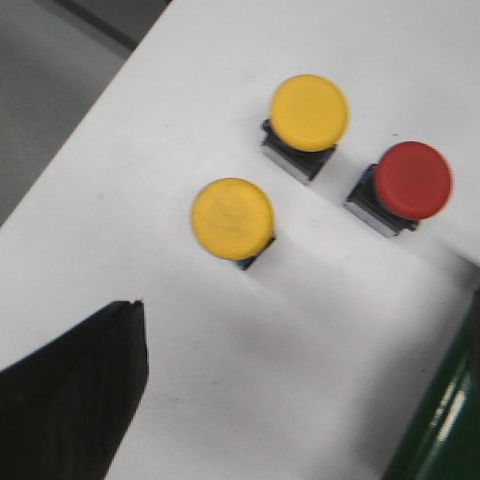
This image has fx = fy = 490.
Sideways bump of the red button seen at (412,175) with the gripper: trailing edge is right or left, camera view?

left

Suppose the red button seen at (412,175) was accidentally set down in the yellow button seen at (308,117)'s spot. To return it, should it go right or left in this view?

right

